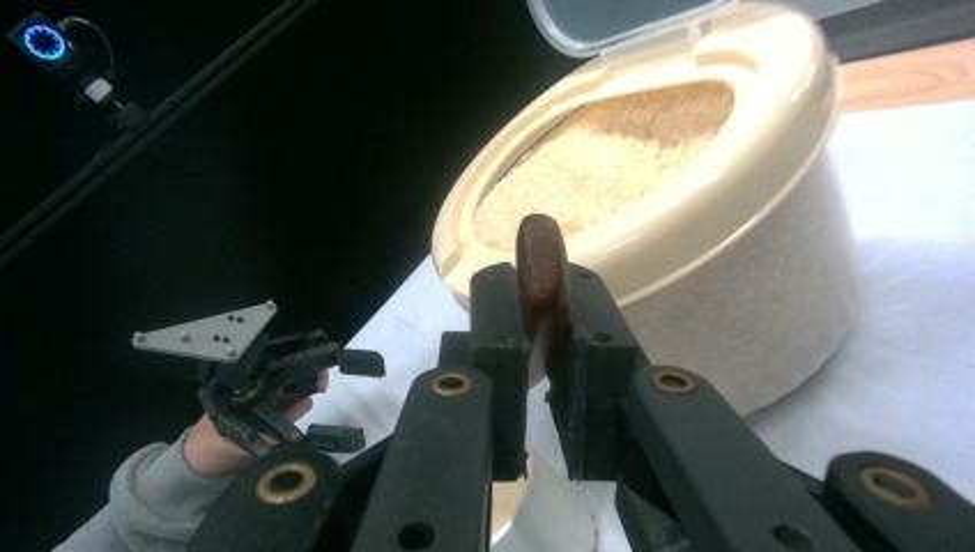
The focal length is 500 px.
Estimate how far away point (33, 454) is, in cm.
95.2
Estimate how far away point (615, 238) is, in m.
0.176
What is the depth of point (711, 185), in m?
0.166
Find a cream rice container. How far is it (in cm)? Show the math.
Position in the image: (665, 152)
Endpoints: (519, 115), (849, 243)
Size in the image = √((849 - 519)² + (243 - 115)²) = 354 px
Actual size ≈ 19.4 cm
Distance from the camera = focal length × actual size / size in the image = 500 × 19.4 / 354 = 27.4 cm
